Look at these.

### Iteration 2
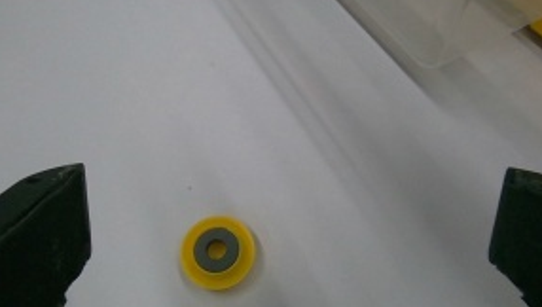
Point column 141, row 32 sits 0.233m from the camera.
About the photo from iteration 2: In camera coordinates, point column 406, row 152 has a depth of 0.190m.
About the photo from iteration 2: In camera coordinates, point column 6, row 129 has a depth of 0.201m.

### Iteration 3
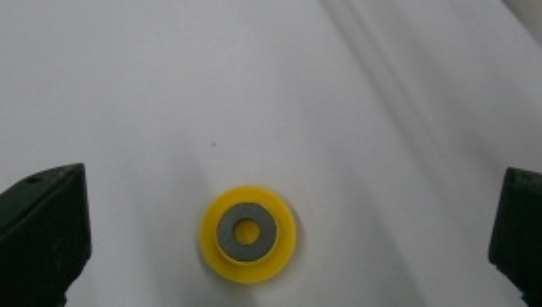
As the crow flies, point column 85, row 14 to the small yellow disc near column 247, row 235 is 0.114m.
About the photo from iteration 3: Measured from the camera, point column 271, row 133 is 0.146m away.
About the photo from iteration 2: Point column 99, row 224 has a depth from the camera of 0.176m.
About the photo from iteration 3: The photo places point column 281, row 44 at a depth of 0.158m.
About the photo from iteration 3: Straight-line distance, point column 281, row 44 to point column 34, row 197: 0.109m.
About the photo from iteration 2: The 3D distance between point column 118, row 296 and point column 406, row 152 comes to 0.137m.
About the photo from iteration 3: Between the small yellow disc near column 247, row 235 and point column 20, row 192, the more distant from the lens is the small yellow disc near column 247, row 235.
